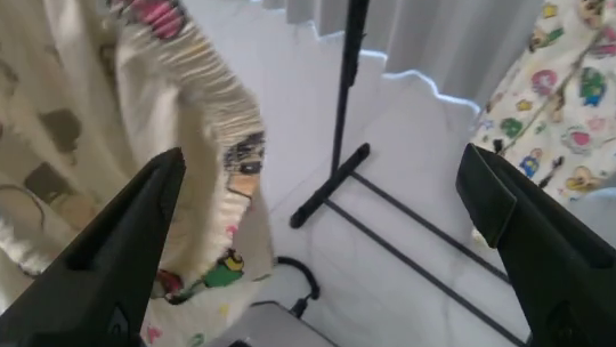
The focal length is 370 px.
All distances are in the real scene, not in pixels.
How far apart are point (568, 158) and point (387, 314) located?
64.7 cm

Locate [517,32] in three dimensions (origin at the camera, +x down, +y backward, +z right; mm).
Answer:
(-433, -1135, 642)

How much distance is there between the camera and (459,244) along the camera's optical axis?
3.713 feet

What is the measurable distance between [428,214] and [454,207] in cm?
9.1

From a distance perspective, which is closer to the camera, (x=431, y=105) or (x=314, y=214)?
(x=314, y=214)

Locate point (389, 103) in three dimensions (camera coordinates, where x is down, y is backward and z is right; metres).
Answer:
(-0.272, -1.433, 0.314)

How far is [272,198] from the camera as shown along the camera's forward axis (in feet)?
3.979

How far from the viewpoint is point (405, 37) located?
1395mm

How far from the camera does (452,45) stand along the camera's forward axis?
1311 millimetres

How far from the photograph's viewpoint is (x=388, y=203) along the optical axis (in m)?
1.207

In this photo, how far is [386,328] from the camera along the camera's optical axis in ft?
3.330

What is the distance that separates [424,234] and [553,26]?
709 mm

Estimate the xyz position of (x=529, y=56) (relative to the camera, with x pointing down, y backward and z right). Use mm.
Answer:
(-196, -619, 370)

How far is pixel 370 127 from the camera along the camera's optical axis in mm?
1372

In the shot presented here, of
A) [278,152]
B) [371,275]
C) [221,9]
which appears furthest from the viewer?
[221,9]

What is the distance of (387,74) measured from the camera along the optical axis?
150.8 cm

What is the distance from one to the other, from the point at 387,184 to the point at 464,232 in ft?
0.912

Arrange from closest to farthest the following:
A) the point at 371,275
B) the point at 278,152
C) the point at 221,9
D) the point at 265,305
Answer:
the point at 265,305, the point at 371,275, the point at 278,152, the point at 221,9

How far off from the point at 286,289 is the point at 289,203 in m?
0.274

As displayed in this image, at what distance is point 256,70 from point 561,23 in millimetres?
1145

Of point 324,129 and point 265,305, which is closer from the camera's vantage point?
point 265,305

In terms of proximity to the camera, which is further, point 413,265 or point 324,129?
point 324,129

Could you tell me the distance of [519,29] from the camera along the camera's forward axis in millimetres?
1125
